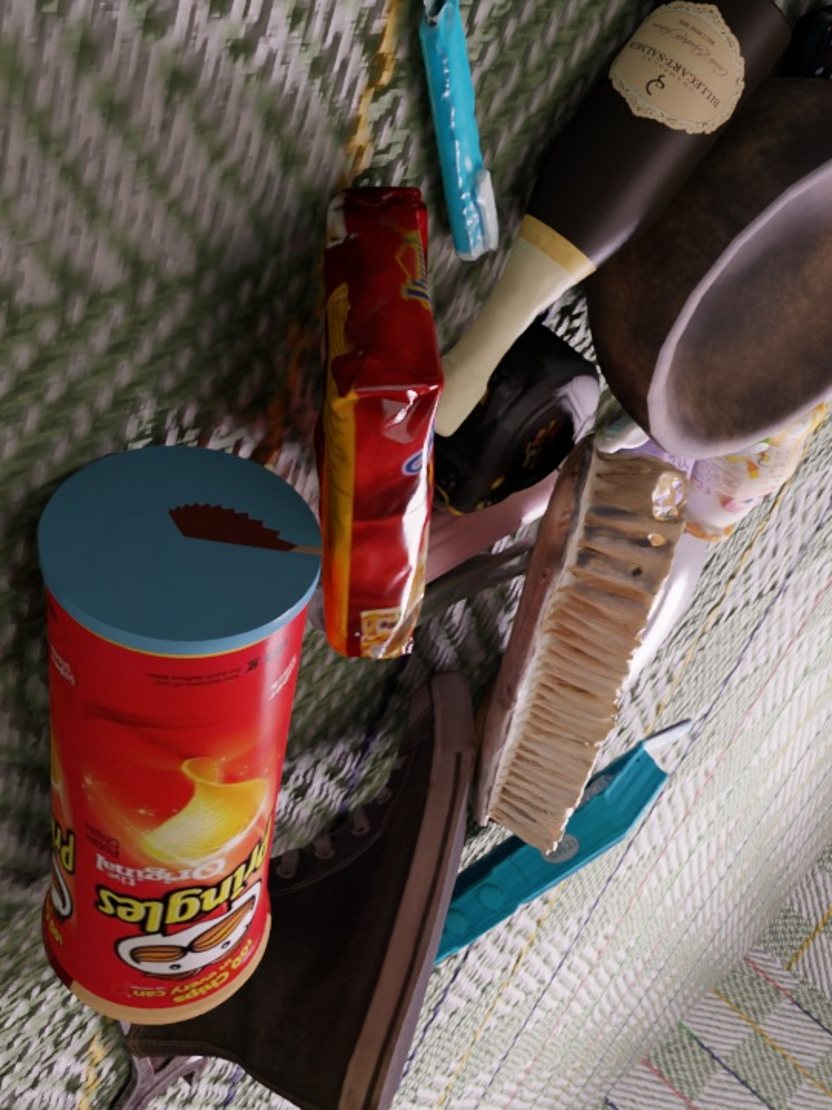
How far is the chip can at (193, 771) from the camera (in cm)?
48.0
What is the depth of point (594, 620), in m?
0.61
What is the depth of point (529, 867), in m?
0.88
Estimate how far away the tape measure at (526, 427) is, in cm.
56.3
